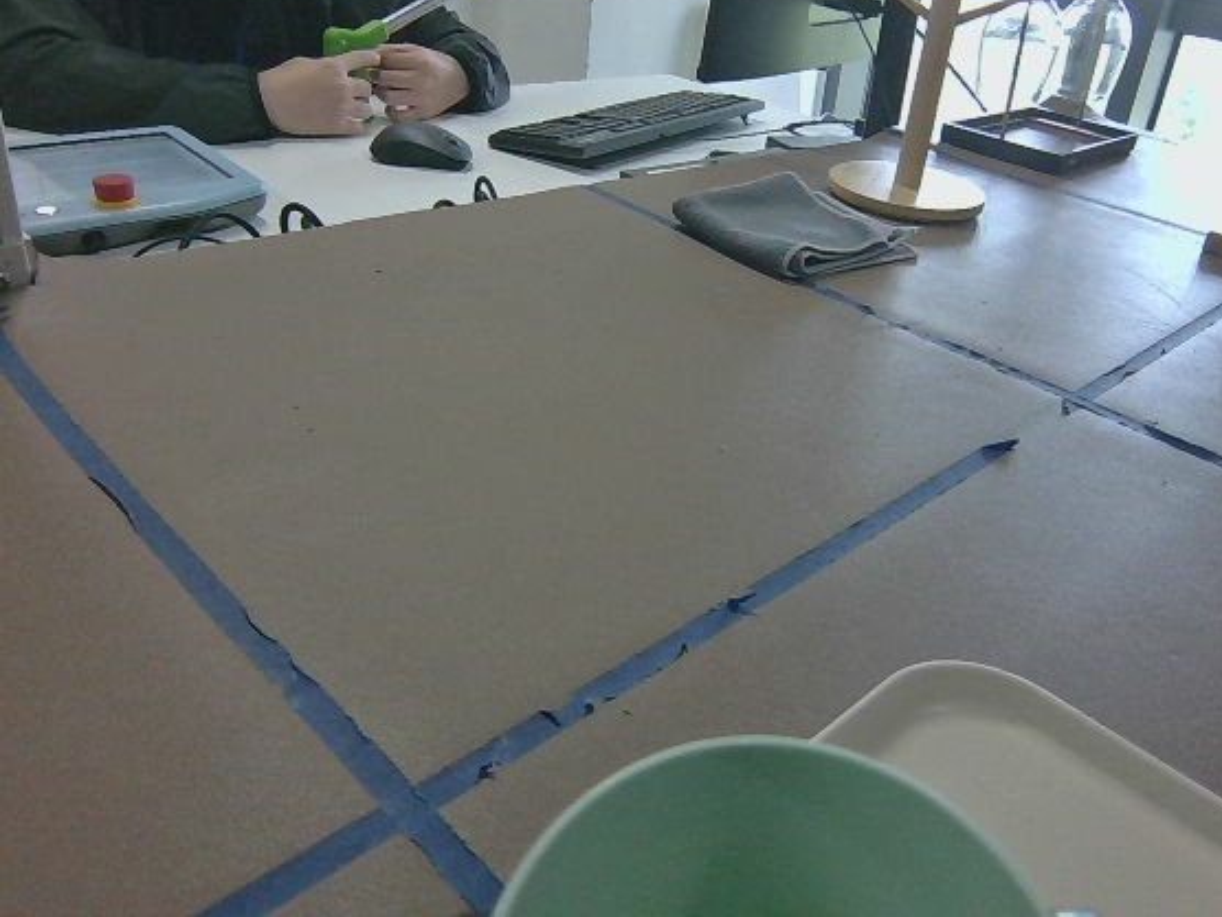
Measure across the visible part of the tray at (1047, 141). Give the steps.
Actual span ≈ 17.3 cm
Opposite edges: (957, 121), (1120, 158)
Apparent span = √((1120 - 957)² + (158 - 121)²) = 167 px
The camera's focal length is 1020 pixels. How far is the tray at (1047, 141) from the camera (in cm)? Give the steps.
Distance = focal length × actual span / apparent span = 1020 × 17.3 / 167 = 105.7 cm
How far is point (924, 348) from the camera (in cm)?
56.8
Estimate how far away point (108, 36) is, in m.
1.13
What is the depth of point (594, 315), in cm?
55.3
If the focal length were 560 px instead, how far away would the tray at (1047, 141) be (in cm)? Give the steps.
Distance = focal length × actual span / apparent span = 560 × 17.3 / 167 = 58.0 cm
